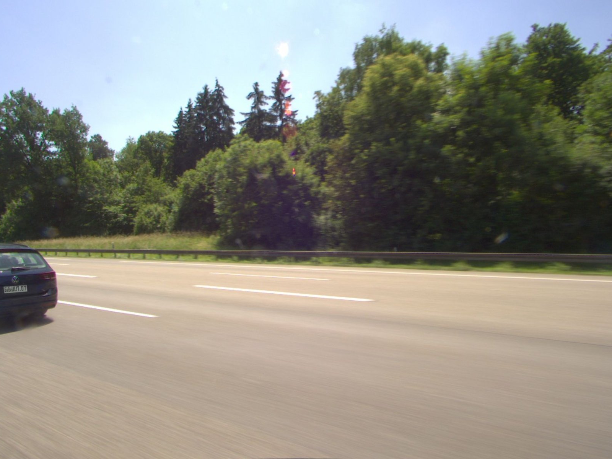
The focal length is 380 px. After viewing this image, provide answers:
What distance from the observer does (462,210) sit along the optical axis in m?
22.5

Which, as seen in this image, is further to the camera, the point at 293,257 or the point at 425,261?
the point at 293,257

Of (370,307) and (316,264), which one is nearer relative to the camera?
(370,307)

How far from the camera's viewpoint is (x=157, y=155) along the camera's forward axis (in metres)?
78.3

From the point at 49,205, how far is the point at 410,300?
68.9 meters

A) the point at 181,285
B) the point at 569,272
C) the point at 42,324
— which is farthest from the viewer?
the point at 569,272

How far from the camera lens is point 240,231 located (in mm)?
30943

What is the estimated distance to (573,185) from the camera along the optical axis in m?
20.1

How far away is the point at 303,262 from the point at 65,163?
2283 inches

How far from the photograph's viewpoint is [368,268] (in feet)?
62.5

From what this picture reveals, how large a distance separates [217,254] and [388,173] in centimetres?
1261

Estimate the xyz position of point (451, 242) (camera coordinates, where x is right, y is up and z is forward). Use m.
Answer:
(8.47, -0.73, 22.03)

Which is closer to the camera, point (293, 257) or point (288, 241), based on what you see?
point (293, 257)

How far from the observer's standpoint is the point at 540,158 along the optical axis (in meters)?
19.3

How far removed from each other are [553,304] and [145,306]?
9.29 meters

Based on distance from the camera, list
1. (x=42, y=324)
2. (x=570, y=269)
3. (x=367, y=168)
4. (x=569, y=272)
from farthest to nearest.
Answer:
(x=367, y=168), (x=570, y=269), (x=569, y=272), (x=42, y=324)

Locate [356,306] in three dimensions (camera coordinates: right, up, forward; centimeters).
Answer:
(112, -167, 839)

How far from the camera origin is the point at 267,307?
817cm

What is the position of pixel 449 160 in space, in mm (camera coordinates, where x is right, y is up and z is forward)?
(8259, 3822, 21947)

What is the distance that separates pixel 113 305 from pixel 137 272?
8.75 metres

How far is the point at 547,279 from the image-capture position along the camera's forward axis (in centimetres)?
1353

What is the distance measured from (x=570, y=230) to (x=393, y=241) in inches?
360

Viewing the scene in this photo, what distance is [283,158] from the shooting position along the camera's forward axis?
28743mm
